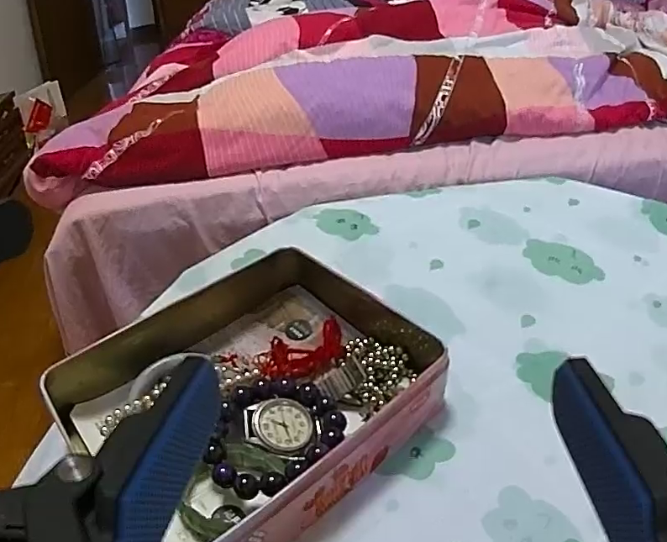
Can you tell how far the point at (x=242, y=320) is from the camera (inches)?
14.3
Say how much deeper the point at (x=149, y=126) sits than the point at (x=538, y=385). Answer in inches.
23.3
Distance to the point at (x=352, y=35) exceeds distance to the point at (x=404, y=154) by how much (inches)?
6.8
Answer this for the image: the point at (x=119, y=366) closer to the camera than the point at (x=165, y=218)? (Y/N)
Y.
